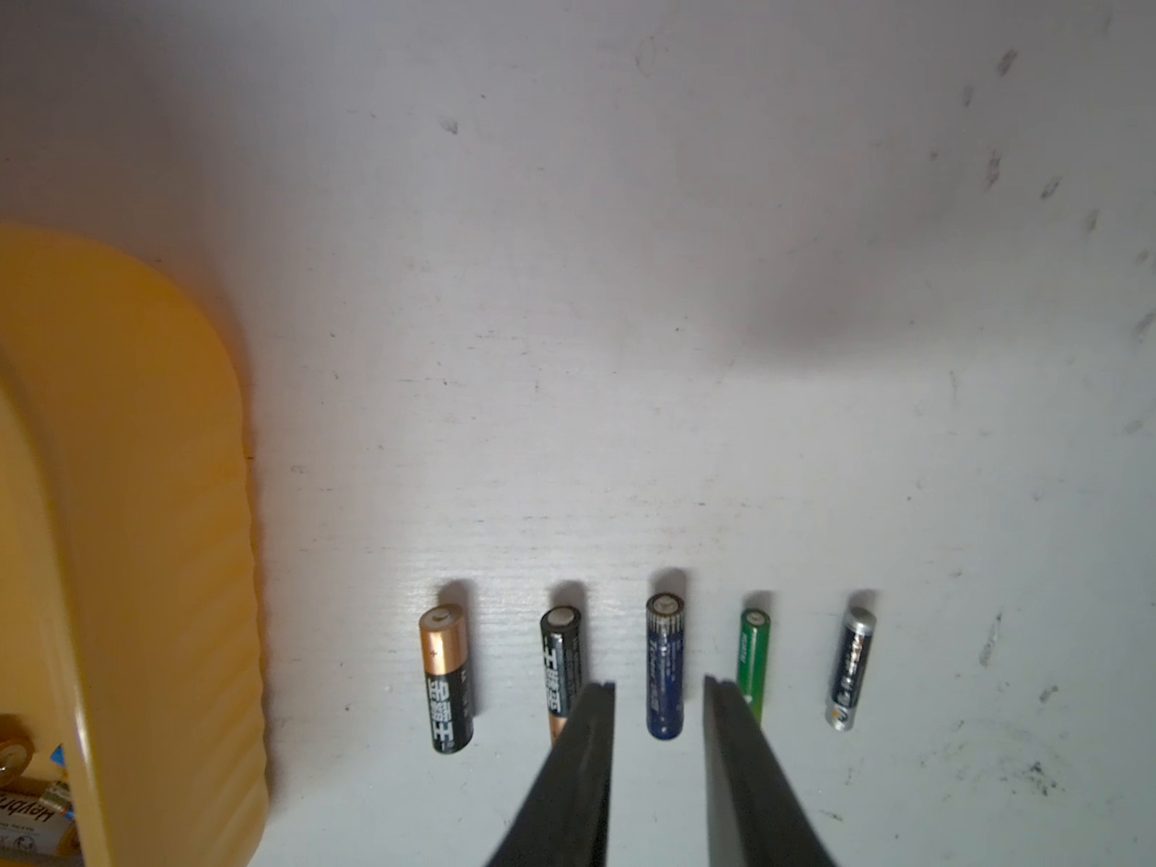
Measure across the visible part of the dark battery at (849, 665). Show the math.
Actual size ~ 4.3 cm
Edges: (837, 729), (861, 607)
Size in pixels = sqrt((861 - 837)**2 + (729 - 607)**2) = 124 px
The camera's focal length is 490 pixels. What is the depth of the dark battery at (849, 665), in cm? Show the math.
Depth = focal length * actual size / size in pixels = 490 * 4.3 / 124 = 17.0 cm
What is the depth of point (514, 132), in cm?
13.3
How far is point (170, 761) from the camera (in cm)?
12.9
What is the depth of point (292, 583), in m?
0.167
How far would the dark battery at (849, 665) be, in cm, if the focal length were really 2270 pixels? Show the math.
Depth = focal length * actual size / size in pixels = 2270 * 4.3 / 124 = 78.7 cm
